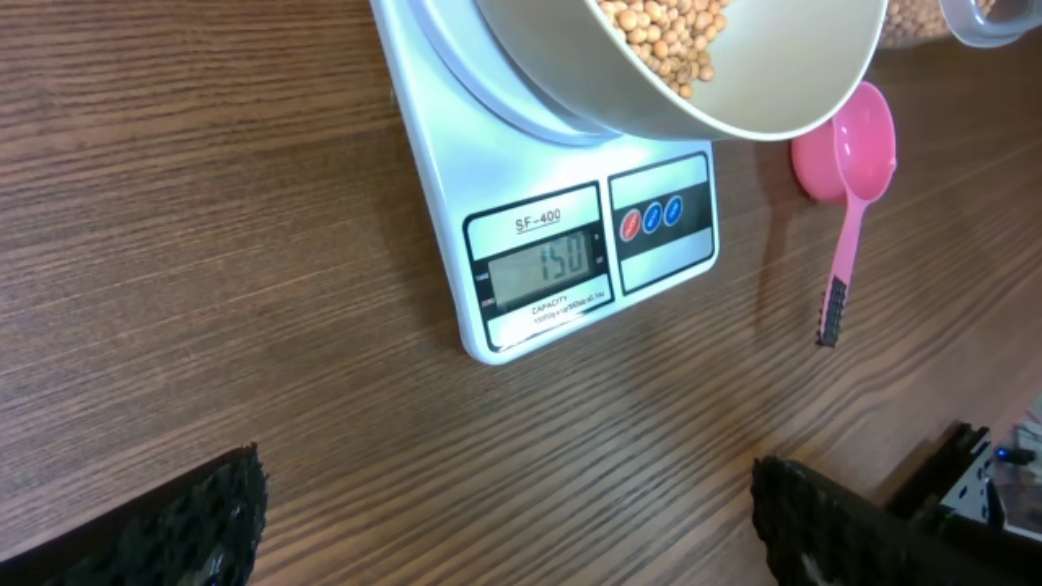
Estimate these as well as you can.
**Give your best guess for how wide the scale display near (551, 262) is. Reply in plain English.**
It's about 0.019 m across.

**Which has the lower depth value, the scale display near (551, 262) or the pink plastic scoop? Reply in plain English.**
The scale display is nearer the lens.

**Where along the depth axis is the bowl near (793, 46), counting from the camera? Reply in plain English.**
I'd estimate 0.202 m.

